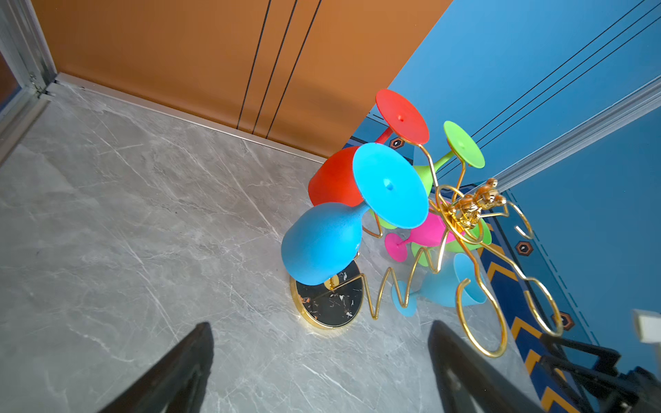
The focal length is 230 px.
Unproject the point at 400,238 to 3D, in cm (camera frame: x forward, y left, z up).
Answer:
(63.3, -21.3, -9.2)

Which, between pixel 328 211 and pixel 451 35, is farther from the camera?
pixel 451 35

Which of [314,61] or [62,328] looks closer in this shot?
[62,328]

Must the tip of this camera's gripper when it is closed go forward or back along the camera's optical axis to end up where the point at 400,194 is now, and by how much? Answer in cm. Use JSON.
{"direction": "forward", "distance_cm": 9.7}

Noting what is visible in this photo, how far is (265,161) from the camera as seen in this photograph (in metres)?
0.539

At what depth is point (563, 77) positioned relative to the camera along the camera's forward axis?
532 mm

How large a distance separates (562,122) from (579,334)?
532mm

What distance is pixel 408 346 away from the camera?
0.487m

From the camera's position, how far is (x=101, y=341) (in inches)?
11.14

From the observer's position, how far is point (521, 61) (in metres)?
0.493

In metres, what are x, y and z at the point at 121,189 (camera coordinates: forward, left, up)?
(0.370, 0.321, 0.019)

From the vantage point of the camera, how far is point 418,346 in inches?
19.64

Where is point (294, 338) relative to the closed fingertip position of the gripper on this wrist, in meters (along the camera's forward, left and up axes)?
(0.294, 0.046, -0.162)

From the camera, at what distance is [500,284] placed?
0.780 m

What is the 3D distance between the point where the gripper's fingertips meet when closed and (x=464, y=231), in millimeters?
213

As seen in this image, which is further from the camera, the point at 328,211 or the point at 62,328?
the point at 62,328

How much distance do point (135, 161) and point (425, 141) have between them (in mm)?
460

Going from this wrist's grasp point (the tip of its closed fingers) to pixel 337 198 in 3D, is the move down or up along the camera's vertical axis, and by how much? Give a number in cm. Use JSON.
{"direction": "up", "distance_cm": 5.6}

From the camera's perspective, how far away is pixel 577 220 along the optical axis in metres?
0.648

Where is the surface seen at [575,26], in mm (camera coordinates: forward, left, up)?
(447, -488, 317)

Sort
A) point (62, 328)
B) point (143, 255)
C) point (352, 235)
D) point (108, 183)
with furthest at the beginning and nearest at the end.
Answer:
point (108, 183)
point (143, 255)
point (62, 328)
point (352, 235)

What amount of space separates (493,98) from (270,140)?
1.822ft

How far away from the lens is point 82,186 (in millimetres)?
347

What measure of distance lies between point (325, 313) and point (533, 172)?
0.803 m

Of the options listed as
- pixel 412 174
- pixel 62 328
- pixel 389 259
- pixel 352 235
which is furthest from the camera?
pixel 389 259

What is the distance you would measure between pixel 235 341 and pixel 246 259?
0.119 m

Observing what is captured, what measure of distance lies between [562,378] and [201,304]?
1.618 ft
